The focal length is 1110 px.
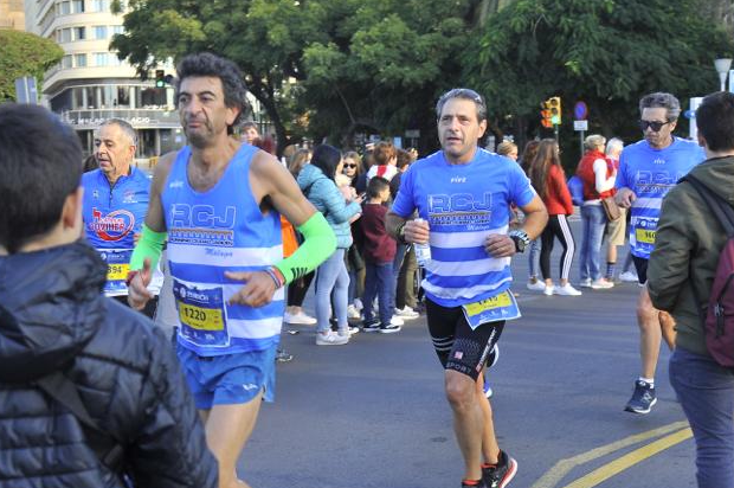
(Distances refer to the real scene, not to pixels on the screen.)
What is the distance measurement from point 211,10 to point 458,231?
144 ft

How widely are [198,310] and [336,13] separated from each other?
41.4 m

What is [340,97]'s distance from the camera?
45353mm

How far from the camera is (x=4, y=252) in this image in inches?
78.6

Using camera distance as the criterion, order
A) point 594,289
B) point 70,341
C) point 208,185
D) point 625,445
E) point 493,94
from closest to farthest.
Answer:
point 70,341
point 208,185
point 625,445
point 594,289
point 493,94

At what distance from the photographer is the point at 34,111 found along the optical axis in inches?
79.2

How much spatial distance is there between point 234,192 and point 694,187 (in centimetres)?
165

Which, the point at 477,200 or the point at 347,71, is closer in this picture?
the point at 477,200

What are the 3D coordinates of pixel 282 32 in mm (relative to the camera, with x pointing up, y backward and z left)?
(8341, -43656, 3340)

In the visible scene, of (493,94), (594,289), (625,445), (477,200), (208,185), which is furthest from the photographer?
(493,94)

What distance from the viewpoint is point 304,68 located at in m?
44.3

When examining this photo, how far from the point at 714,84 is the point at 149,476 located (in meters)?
35.5

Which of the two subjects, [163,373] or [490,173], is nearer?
[163,373]

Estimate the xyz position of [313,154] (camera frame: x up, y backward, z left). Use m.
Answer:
(0.78, -9.74, 0.47)

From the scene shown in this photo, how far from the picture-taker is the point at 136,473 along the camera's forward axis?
205 centimetres

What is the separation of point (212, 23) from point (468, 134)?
43.0 m

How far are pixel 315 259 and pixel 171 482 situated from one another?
1.88m

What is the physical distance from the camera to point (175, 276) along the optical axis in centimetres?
402

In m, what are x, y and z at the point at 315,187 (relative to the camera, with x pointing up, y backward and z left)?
(0.44, -8.68, 0.40)

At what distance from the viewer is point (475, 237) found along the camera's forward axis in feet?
16.5

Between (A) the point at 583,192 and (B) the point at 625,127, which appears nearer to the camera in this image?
(A) the point at 583,192

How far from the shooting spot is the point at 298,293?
430 inches

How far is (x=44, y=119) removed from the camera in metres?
2.01
